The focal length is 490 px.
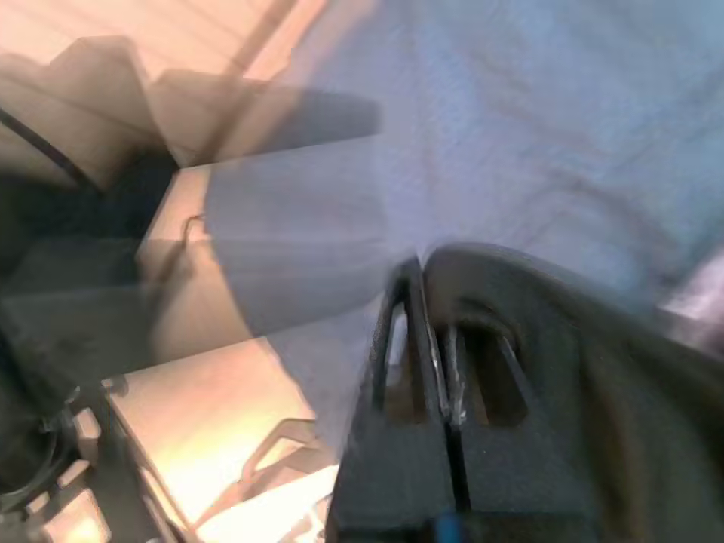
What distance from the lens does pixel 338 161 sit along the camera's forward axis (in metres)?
0.34

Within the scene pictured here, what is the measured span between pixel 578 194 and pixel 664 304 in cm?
7.0

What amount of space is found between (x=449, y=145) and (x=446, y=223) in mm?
49

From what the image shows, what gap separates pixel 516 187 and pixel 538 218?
0.02 metres

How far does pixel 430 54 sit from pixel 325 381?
226mm

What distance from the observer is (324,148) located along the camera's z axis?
35.3 cm

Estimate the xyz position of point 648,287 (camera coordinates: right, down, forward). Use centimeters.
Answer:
(13.9, 0.8, 22.7)

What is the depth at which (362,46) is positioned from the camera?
1.138ft

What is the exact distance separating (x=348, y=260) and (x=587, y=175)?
0.16 meters

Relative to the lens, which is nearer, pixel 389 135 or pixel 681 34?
pixel 681 34

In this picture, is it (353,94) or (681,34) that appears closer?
(681,34)

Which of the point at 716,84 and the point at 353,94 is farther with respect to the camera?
the point at 353,94

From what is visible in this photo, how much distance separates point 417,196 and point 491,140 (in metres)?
0.06

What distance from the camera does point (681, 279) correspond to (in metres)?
0.22

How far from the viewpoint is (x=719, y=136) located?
21.7cm

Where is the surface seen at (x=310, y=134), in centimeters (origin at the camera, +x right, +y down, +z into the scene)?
(-3.8, -10.1, 36.2)

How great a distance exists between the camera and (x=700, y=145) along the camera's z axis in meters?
0.22

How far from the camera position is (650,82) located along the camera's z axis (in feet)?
0.78

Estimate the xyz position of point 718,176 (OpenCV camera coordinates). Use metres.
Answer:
(0.166, -0.045, 0.216)

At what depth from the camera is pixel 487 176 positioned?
0.28 m

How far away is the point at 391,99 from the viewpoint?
1.069 feet
